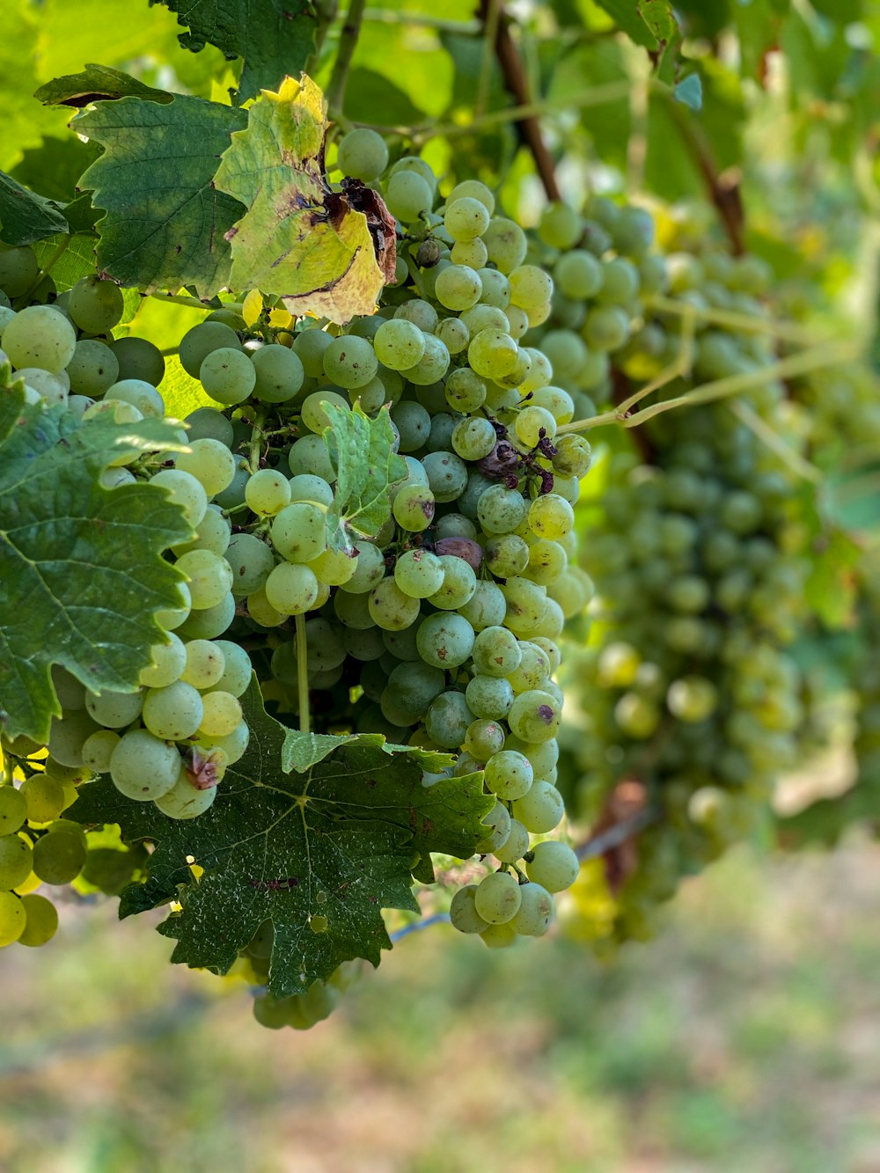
[request] Report the depth value at the green leaf at <291, 853>. Measure in m.
[reply] 0.420
[request] Tell me the width of the green grape at <143, 766> in the real world. Measure in m.
[reply] 0.015
[request] What's the actual width across the green leaf at <291, 853> (m)?
[reply] 0.091
[request] Give me the depth of the yellowing leaf at <296, 212>. Measure in m.
[reply] 0.418
